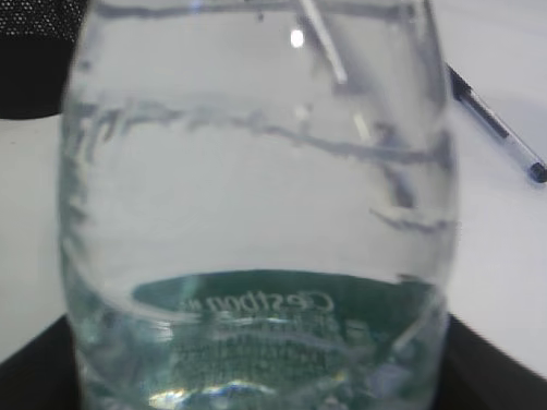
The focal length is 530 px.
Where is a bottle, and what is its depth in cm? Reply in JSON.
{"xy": [257, 161], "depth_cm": 25.7}
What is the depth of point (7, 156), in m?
0.24
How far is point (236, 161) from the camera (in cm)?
25.5
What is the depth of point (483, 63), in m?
0.40
